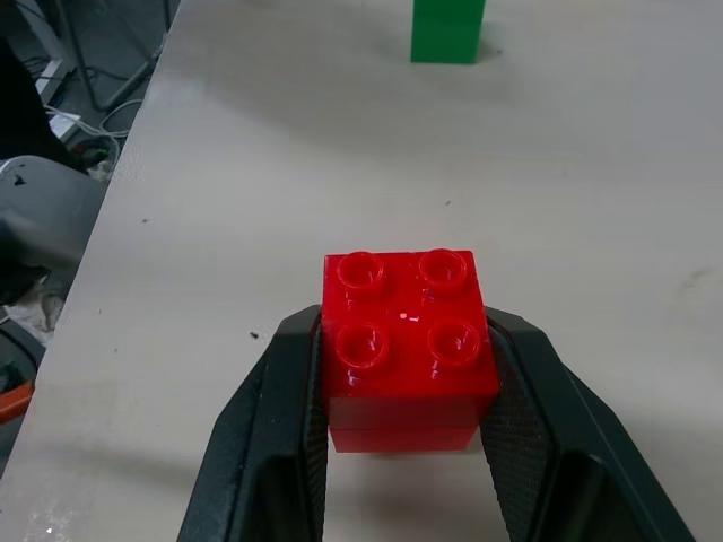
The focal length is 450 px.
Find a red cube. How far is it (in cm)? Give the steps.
Location: (410, 347)
Edge pixels: (325, 354), (491, 348)
Apparent span = √((491 - 325)² + (354 - 348)²) = 166 px
True span ≈ 2.9 cm
Distance from the camera = focal length · true span / apparent span = 450 · 2.9 / 166 = 7.9 cm
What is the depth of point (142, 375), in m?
0.132
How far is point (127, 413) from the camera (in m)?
0.126
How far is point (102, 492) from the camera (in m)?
0.115
